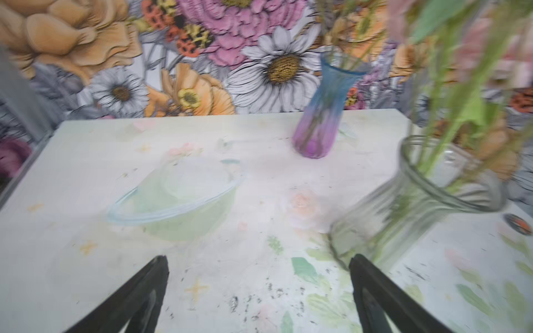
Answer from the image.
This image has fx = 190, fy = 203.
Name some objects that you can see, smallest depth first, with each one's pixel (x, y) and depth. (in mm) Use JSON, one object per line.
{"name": "clear glass vase", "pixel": [384, 224], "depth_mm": 247}
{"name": "clear plastic bowl", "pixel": [185, 198], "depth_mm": 375}
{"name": "pink flower", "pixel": [235, 25], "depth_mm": 458}
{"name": "clear glass vase", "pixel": [315, 135], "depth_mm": 461}

